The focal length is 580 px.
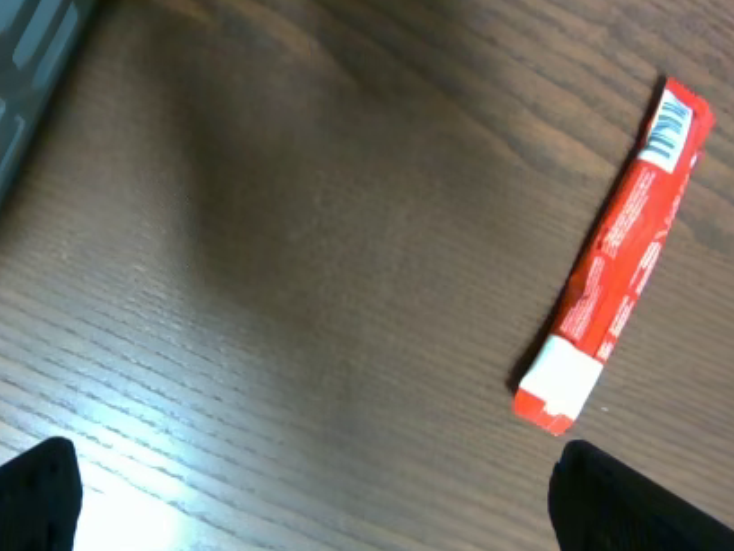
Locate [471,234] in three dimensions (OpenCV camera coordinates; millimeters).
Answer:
(42, -17, 243)

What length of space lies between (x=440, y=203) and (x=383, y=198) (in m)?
0.024

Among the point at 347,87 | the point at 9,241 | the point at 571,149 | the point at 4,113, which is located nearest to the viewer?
the point at 4,113

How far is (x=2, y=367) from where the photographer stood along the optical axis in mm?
200

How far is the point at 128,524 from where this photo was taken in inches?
8.32

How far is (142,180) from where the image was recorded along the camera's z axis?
0.212 meters

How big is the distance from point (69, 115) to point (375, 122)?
0.117 m

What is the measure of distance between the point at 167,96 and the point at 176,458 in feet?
0.452

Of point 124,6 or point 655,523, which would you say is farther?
point 124,6

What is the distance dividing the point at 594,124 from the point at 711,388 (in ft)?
0.414

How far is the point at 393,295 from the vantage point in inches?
9.27

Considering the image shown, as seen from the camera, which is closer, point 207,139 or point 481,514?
point 207,139

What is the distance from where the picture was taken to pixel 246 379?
22.2 cm

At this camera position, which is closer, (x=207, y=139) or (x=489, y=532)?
(x=207, y=139)

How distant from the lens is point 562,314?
0.801 ft

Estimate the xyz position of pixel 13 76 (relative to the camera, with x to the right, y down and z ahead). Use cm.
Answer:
(-9.2, -5.2, 14.3)

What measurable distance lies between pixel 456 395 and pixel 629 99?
14.7 cm

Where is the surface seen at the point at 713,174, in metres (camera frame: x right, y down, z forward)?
(0.152, -0.045, 0.270)

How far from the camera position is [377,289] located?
234 millimetres

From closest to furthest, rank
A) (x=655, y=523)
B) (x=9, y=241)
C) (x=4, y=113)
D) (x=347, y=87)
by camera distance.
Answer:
(x=655, y=523), (x=4, y=113), (x=9, y=241), (x=347, y=87)

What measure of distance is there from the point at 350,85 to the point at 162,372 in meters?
0.134

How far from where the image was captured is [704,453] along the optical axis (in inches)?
10.57

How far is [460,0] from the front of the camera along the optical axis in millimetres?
242
